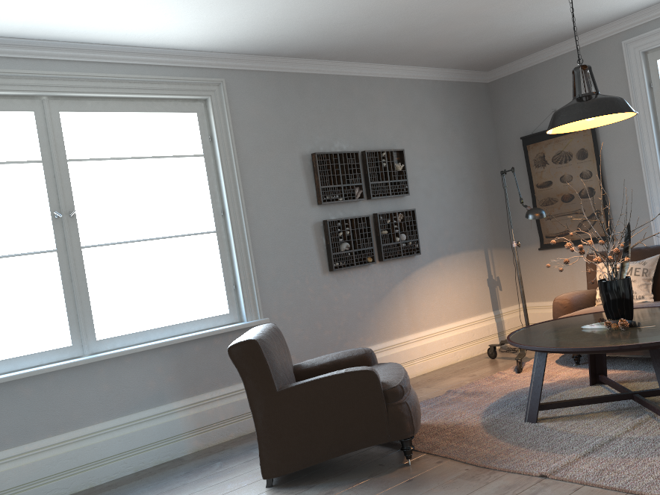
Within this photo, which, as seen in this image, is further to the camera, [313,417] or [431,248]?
[431,248]

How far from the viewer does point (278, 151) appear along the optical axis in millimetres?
5150

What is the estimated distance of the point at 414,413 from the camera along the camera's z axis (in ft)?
11.5

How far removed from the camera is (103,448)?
159 inches

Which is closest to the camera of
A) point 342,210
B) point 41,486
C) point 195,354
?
point 41,486

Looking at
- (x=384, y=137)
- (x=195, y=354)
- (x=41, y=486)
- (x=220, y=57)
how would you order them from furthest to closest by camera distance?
(x=384, y=137)
(x=220, y=57)
(x=195, y=354)
(x=41, y=486)

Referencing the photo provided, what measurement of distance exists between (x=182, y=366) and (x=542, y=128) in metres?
4.14

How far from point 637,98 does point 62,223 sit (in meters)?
4.71

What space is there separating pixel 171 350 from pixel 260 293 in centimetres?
82

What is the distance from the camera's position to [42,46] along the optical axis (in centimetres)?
407

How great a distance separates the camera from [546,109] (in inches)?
252

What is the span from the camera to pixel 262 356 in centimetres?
343

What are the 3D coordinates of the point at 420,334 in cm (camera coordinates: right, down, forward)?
(80, 77, 586)

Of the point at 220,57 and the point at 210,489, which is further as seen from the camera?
the point at 220,57

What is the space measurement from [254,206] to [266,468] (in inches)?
83.6

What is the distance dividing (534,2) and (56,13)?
10.8ft

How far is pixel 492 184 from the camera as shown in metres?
6.74

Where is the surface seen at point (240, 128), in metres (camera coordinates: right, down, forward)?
(-0.67, -0.89, 4.96)

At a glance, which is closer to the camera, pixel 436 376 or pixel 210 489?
pixel 210 489

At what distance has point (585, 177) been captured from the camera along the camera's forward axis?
612 cm

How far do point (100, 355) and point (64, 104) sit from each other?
5.27 ft

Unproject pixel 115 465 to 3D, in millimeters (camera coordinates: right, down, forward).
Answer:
(-1332, 1353, 4067)

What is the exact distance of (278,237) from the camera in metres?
5.06
